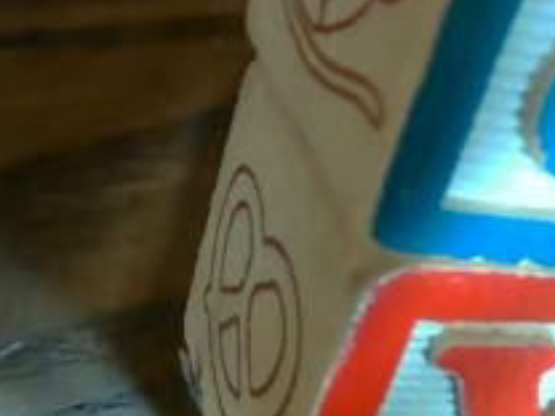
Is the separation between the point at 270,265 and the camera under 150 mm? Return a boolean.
true
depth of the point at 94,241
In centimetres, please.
7.7 cm, roughly.
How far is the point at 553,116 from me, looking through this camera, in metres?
Approximately 0.044 m.
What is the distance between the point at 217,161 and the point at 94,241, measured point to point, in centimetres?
roughly 1.3 cm
